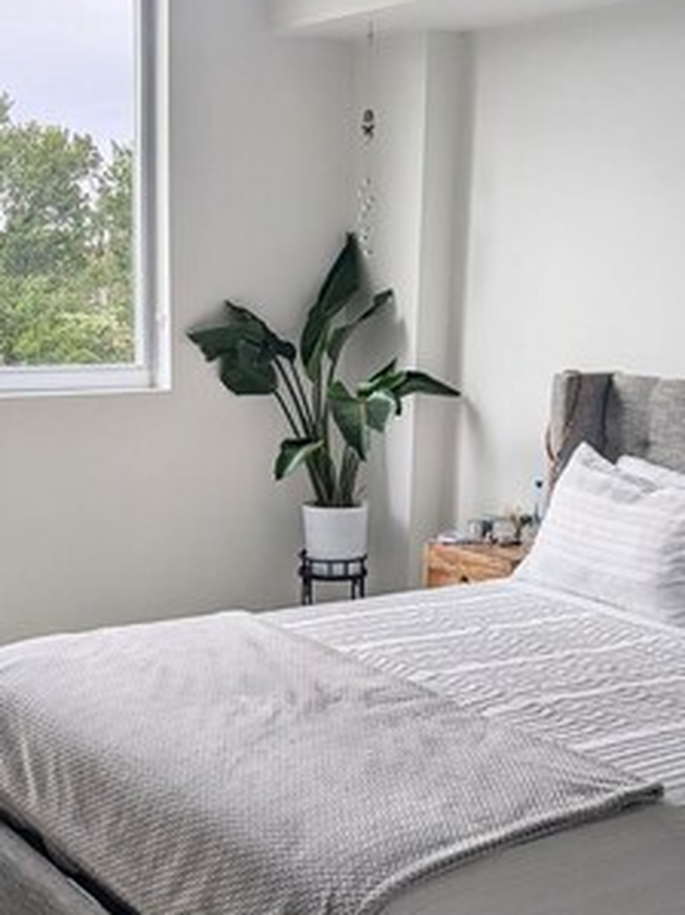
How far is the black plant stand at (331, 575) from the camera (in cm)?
487.5
